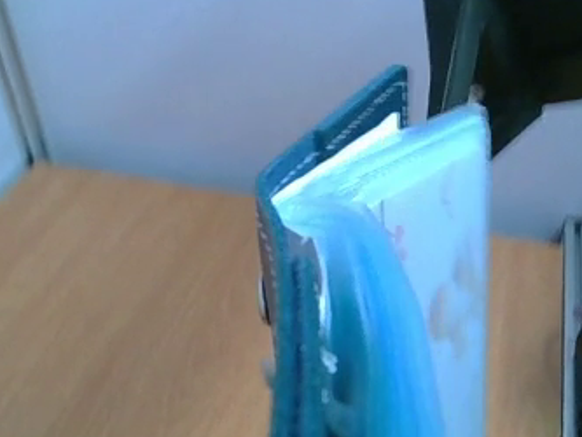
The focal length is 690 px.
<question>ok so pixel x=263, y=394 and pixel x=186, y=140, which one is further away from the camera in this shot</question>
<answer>Pixel x=186, y=140.</answer>
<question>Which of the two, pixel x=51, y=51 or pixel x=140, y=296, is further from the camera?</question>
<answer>Pixel x=51, y=51.</answer>
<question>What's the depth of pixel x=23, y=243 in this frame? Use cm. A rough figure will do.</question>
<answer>81 cm.</answer>
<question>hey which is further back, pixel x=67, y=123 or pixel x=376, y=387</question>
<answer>Pixel x=67, y=123.</answer>
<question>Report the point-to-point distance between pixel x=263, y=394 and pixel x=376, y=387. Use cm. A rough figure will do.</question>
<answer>57 cm.</answer>
